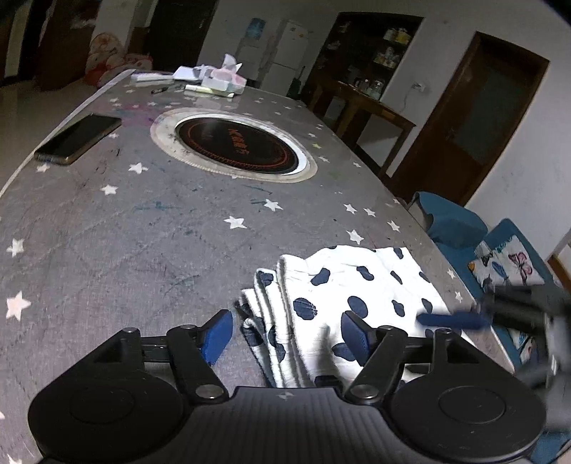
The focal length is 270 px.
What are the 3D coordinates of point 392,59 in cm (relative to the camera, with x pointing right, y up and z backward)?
(130.0, 236.4, -245.2)

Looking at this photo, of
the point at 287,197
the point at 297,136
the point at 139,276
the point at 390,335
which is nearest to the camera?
the point at 390,335

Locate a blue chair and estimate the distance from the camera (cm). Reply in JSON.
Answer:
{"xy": [453, 221], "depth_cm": 119.2}

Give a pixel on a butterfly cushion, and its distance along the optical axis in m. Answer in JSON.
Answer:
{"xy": [507, 264], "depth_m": 1.169}

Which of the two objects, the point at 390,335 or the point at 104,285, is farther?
the point at 104,285

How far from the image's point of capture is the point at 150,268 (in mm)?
198

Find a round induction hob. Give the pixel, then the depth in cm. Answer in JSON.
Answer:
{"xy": [236, 143], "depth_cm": 44.9}

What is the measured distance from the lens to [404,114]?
2323mm

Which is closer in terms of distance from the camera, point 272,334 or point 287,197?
point 272,334

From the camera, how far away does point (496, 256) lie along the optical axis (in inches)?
48.93

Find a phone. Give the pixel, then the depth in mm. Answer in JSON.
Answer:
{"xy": [77, 139], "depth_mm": 265}

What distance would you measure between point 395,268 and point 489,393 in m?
0.25

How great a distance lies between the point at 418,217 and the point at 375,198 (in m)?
0.90

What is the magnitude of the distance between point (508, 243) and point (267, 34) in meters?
4.57

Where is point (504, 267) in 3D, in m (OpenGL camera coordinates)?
(1.283, -0.097, -1.173)

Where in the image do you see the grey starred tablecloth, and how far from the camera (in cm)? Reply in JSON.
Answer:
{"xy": [125, 232], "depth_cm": 21.1}

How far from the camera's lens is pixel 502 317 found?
0.14 meters

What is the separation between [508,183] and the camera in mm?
1369

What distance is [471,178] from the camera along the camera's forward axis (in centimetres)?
176.9

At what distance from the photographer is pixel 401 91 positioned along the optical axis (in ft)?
7.65

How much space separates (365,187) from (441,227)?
91.8 cm

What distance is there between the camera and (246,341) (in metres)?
0.19
